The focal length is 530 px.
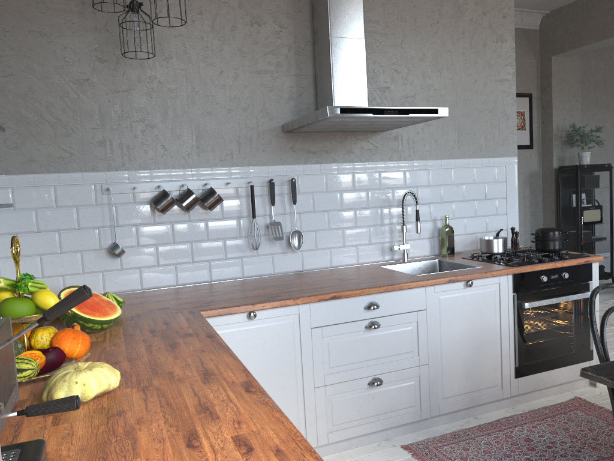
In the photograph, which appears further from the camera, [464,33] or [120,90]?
[464,33]

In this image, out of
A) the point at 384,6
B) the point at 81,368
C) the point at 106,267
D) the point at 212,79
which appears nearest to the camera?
the point at 81,368

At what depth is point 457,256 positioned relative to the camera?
360cm

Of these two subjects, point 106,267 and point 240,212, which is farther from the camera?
point 240,212

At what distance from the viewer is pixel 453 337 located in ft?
9.64

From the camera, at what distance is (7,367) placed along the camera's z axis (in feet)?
4.29

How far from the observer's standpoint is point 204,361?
5.41ft

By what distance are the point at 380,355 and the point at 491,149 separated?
1909 millimetres

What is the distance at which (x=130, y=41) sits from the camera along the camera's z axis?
114 inches

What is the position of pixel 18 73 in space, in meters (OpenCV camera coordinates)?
(-1.58, -0.80, 2.70)

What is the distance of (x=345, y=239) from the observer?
3.42 m

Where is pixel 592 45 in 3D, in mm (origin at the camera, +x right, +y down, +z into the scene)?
(2914, -2051, 5889)

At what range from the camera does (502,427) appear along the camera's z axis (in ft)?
9.59

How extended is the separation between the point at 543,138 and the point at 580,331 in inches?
153

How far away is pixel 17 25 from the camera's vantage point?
268cm

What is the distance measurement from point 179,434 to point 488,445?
6.77 feet

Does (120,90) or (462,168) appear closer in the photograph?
(120,90)

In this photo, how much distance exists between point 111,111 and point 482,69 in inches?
99.1

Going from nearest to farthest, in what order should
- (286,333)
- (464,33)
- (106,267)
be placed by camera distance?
1. (286,333)
2. (106,267)
3. (464,33)

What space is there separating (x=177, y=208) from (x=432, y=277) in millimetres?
1468

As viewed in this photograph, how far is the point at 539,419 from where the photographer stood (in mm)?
2995

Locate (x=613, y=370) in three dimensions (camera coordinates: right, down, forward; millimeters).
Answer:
(930, 457, 1740)

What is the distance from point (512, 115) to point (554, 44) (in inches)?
119
